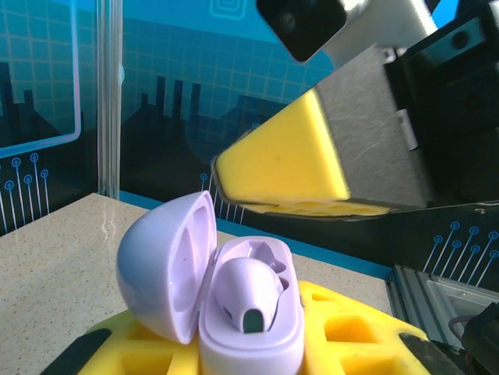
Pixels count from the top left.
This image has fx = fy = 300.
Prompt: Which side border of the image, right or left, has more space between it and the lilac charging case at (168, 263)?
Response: right

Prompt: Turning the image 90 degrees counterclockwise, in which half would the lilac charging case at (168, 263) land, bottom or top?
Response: bottom

